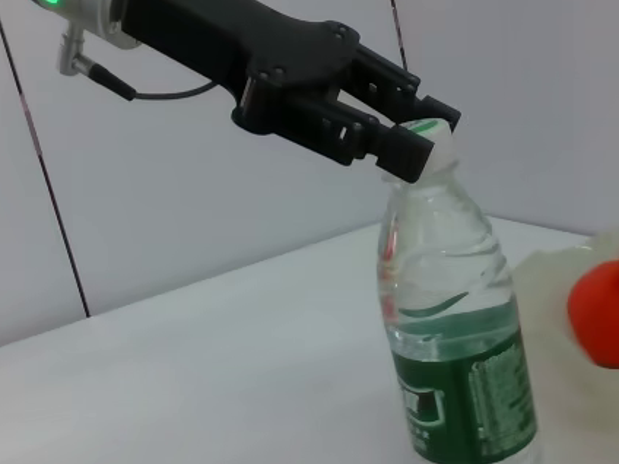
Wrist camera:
The spot at pixel (156, 107) is less than 40 cm from camera, true? Write 1 for yes and 0 for no. -> 0
How far is the spot at pixel (511, 178) to the spot at pixel (415, 158) (cm)? -> 51 cm.
i need the depth for the spot at pixel (212, 407)
(in cm) -> 61 cm.
Estimate depth: the spot at pixel (511, 178). (in cm) -> 86 cm.
How far away from the viewer does the spot at pixel (415, 158) sit (cm)? -> 38 cm.
I'm trying to tell which is farther from the camera, the spot at pixel (570, 73) or the spot at pixel (117, 180). -> The spot at pixel (117, 180).
The spot at pixel (10, 296) to the spot at pixel (570, 73), how far (cm)? -> 56 cm.
